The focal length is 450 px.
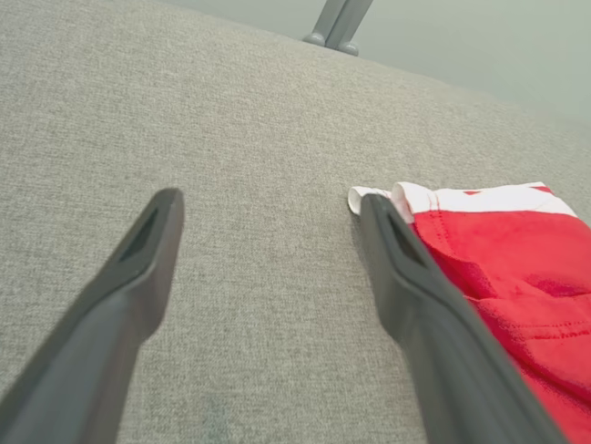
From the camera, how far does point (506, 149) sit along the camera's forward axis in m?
0.40

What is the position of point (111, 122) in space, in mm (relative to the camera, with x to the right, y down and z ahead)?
(-97, -52, 223)

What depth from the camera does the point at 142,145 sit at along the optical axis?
0.731ft

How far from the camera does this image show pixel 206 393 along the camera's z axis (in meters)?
0.17

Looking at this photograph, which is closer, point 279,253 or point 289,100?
point 279,253

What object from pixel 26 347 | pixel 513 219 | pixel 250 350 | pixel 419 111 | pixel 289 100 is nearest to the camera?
pixel 26 347

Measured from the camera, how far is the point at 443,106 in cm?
41.2

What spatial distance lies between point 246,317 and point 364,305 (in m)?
0.06

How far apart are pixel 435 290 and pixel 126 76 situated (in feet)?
0.77

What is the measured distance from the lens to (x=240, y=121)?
0.870 ft

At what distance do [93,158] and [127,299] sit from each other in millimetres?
155

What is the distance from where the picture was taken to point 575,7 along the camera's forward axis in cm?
73.5

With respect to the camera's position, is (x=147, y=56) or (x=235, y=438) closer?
(x=235, y=438)

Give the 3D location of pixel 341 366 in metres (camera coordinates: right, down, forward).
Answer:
(0.019, 0.061, 0.197)

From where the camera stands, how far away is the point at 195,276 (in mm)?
192

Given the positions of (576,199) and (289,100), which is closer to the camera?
(289,100)

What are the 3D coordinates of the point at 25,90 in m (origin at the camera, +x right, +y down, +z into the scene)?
(-0.140, -0.068, 0.214)

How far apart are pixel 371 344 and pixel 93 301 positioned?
15.9 centimetres

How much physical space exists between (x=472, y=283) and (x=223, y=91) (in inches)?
7.15

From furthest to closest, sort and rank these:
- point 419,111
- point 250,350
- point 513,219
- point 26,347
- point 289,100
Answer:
1. point 419,111
2. point 289,100
3. point 513,219
4. point 250,350
5. point 26,347

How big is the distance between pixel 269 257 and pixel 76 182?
0.10 m

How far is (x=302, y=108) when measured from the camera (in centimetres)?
30.2

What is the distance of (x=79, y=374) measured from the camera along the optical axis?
63 millimetres
